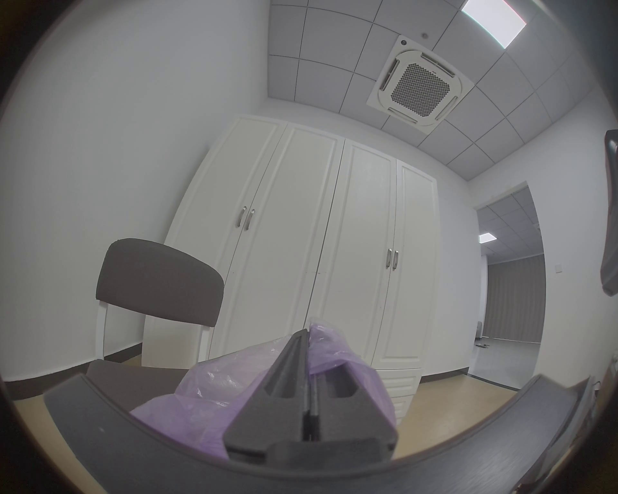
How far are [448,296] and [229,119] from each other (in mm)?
2864

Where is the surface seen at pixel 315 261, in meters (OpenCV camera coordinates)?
(0.032, 0.068, 0.793)

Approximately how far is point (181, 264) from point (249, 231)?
385mm

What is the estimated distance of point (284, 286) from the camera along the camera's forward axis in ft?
2.46

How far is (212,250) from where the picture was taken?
2.384 ft

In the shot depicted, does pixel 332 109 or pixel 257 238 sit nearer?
pixel 257 238

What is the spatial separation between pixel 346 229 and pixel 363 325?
0.50 m

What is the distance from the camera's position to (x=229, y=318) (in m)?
0.68

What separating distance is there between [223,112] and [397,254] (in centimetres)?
169.3

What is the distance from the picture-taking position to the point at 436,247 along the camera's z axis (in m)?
0.93

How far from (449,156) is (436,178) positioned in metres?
0.49

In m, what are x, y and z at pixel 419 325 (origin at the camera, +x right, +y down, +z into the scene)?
(0.645, 0.454, 0.810)

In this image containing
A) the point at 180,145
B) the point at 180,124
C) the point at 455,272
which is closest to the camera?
the point at 180,124

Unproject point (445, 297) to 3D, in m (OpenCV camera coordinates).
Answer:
(1.524, 0.549, 1.490)

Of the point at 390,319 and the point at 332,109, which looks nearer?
the point at 390,319

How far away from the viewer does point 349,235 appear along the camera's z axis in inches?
33.35

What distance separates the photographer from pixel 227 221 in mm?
765

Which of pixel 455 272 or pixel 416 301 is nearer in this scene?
pixel 416 301

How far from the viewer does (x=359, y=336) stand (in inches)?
29.62

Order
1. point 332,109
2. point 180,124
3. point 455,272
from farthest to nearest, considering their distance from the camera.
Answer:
point 332,109 > point 455,272 > point 180,124

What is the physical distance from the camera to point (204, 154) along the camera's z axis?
1052 millimetres

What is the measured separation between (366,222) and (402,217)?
270mm

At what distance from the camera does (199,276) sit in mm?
465
